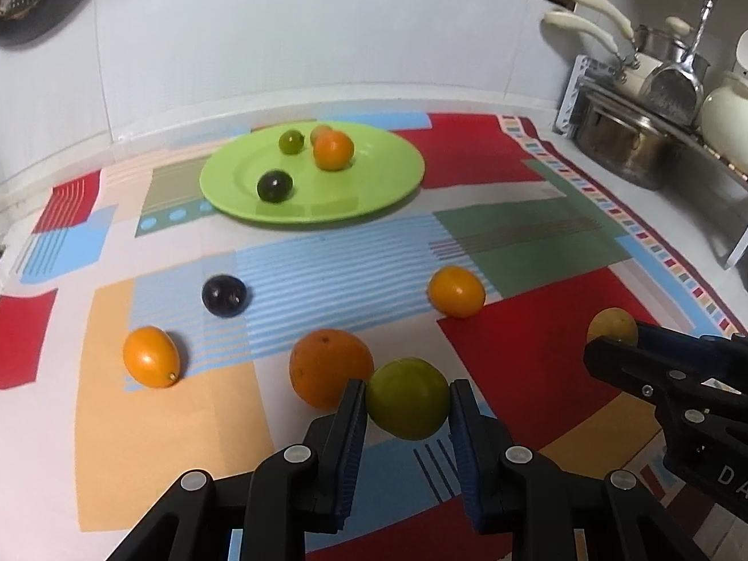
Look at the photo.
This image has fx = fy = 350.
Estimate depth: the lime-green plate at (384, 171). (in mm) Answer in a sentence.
From the viewpoint of this photo, the lime-green plate at (384, 171) is 327 millimetres away.

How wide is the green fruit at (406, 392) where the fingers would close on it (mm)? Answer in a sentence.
The true width of the green fruit at (406, 392) is 26 millimetres.

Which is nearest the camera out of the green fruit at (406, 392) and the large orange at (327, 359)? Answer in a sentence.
When the green fruit at (406, 392) and the large orange at (327, 359) are compared by distance to the camera, the closer is the green fruit.

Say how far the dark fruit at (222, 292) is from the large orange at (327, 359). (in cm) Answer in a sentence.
The distance from the dark fruit at (222, 292) to the large orange at (327, 359) is 8.5 centimetres.

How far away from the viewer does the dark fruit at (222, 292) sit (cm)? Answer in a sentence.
Looking through the camera, the dark fruit at (222, 292) is about 18.4 centimetres away.

